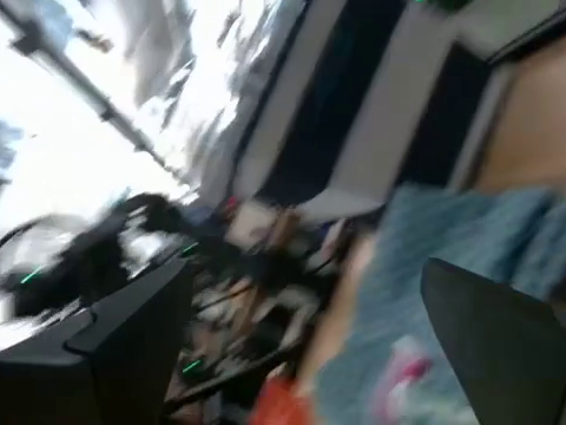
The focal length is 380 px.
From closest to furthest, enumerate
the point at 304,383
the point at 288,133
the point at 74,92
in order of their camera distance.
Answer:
1. the point at 288,133
2. the point at 304,383
3. the point at 74,92

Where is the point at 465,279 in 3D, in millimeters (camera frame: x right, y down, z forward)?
(42, 15, 90)

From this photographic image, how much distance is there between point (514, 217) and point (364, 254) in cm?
39.3

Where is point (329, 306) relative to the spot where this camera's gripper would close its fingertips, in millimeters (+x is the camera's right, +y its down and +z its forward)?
(81, 164, 638)

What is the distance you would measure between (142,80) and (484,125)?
449.4 centimetres

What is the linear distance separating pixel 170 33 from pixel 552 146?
466.9 centimetres

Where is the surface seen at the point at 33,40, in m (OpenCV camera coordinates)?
(-1.291, -0.888, 1.937)

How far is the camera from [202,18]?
4.336 meters

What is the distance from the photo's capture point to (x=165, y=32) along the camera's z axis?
4289mm

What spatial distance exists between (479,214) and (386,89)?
163 millimetres

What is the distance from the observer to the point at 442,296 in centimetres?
9.7

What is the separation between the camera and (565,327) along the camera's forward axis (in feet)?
0.218

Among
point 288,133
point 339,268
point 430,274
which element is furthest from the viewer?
point 339,268

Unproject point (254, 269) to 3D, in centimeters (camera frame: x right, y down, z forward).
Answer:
(-5.6, 11.0, 73.9)

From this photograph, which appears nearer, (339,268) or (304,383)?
(304,383)

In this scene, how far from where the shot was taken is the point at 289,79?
1.278 feet

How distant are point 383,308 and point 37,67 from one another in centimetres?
249.4

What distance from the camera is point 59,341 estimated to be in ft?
0.201

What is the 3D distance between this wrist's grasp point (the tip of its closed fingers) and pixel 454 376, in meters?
0.207

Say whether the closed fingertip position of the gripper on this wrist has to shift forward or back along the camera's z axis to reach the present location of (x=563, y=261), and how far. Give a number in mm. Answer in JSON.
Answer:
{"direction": "forward", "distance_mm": 142}

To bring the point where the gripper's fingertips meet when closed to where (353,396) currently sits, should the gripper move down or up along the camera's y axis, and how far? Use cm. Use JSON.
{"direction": "down", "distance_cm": 15.5}

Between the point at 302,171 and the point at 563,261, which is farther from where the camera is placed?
the point at 302,171

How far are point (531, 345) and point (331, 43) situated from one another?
0.386m

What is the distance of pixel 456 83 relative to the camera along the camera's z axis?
43.5cm

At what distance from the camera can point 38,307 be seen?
16.28 inches

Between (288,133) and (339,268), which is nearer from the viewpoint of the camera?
(288,133)

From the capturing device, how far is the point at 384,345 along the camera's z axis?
40.1 centimetres
